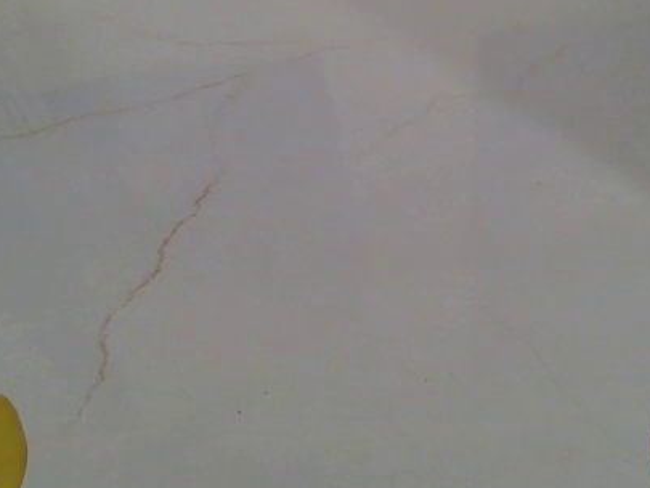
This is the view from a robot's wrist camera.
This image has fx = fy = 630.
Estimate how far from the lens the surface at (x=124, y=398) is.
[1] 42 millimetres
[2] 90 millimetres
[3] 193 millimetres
[3]
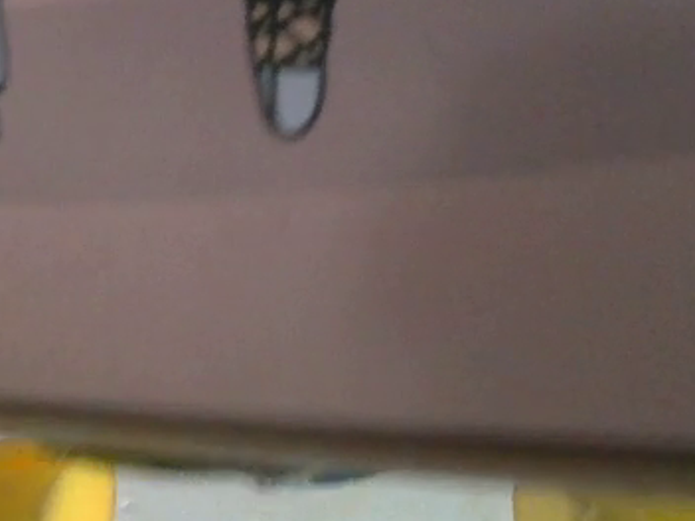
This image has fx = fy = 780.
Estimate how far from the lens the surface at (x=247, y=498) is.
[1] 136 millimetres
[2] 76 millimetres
[1]
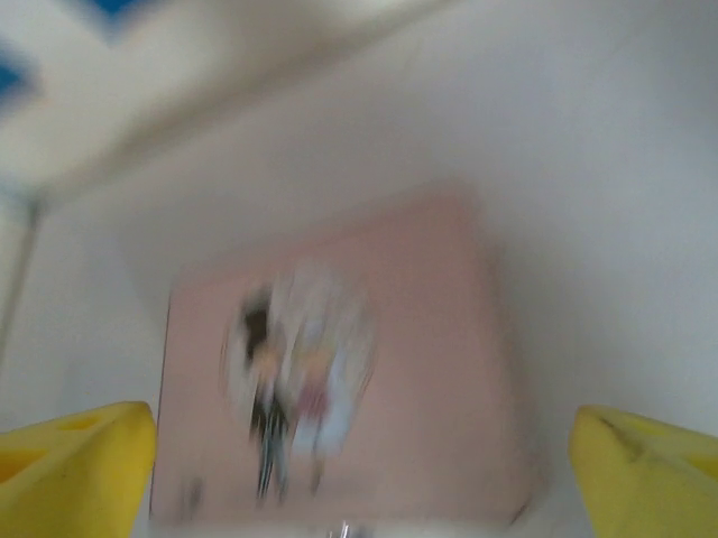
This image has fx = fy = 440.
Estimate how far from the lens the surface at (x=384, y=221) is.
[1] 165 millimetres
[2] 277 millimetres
[2]
